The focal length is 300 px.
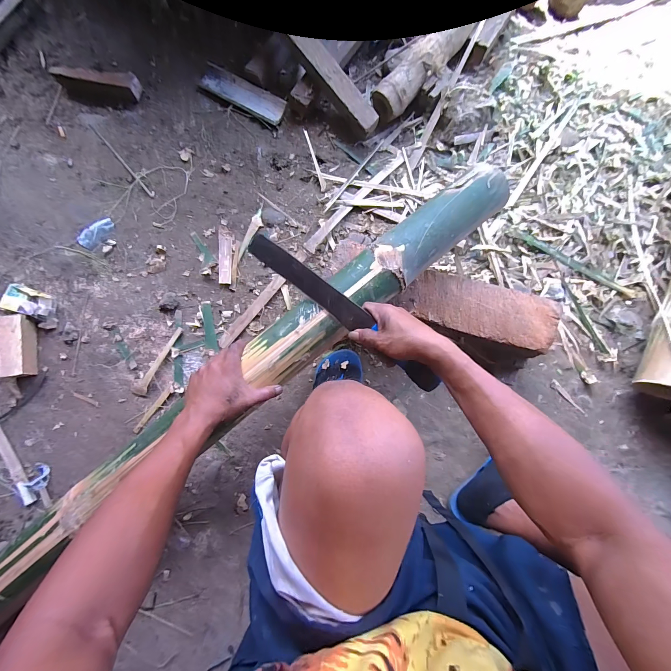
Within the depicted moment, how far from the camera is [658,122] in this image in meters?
0.786

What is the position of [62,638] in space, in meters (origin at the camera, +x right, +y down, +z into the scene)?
(-0.187, 0.207, 0.204)

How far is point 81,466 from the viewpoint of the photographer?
0.633 m

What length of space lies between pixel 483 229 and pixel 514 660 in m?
0.721

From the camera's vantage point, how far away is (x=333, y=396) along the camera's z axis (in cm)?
23.3

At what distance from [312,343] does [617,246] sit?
79.9 centimetres

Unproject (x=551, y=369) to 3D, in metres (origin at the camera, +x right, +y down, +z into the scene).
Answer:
(0.480, 0.075, 0.662)

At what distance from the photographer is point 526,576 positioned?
0.375m

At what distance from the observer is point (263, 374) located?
18.59 inches

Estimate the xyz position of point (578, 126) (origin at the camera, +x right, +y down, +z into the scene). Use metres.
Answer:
(0.638, -0.547, 0.781)

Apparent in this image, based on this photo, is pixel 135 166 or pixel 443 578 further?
pixel 135 166

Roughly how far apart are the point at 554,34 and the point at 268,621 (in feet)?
4.735

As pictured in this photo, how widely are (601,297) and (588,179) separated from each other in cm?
29.5

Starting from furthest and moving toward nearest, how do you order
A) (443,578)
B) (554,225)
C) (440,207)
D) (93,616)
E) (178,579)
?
1. (554,225)
2. (178,579)
3. (440,207)
4. (443,578)
5. (93,616)

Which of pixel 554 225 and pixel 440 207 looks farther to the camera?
pixel 554 225

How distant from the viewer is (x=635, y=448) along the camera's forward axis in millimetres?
662

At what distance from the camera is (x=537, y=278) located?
0.683 m

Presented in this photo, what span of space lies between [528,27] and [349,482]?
1.292 metres

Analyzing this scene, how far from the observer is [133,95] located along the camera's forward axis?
0.776 metres

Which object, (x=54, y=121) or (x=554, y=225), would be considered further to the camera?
(x=54, y=121)

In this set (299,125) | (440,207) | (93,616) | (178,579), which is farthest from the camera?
(299,125)

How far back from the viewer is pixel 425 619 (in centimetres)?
28.5

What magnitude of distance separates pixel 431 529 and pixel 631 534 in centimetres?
24.2
